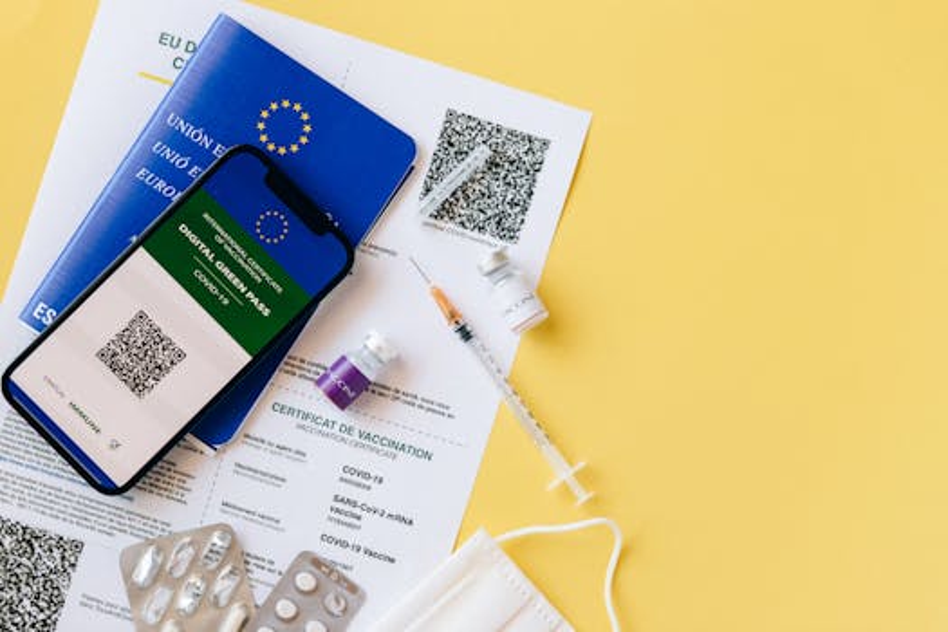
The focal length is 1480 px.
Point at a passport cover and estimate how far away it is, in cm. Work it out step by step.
Pixel: (201, 134)
Endpoints: (35, 329), (334, 87)
Span in the image = √((334 - 35)² + (329 - 87)²) = 385 px
True span ≈ 15.7 cm
Depth = focal length · true span / span in the image = 1480 · 15.7 / 385 = 60.4 cm
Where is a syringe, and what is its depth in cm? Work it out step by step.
Pixel: (510, 394)
Endpoints: (410, 257), (585, 501)
Span in the image = √((585 - 410)² + (501 - 257)²) = 300 px
True span ≈ 12.2 cm
Depth = focal length · true span / span in the image = 1480 · 12.2 / 300 = 60.2 cm
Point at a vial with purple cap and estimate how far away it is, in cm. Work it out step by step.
Pixel: (356, 371)
Endpoints: (327, 398), (387, 340)
Span in the image = √((387 - 327)² + (398 - 340)²) = 83 px
True span ≈ 3.3 cm
Depth = focal length · true span / span in the image = 1480 · 3.3 / 83 = 58.8 cm
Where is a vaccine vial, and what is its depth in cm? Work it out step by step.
Pixel: (511, 293)
Endpoints: (490, 253), (533, 325)
Span in the image = √((533 - 490)² + (325 - 253)²) = 84 px
True span ≈ 3.4 cm
Depth = focal length · true span / span in the image = 1480 · 3.4 / 84 = 59.9 cm
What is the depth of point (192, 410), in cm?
59.4
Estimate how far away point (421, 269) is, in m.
0.609
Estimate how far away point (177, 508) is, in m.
0.604
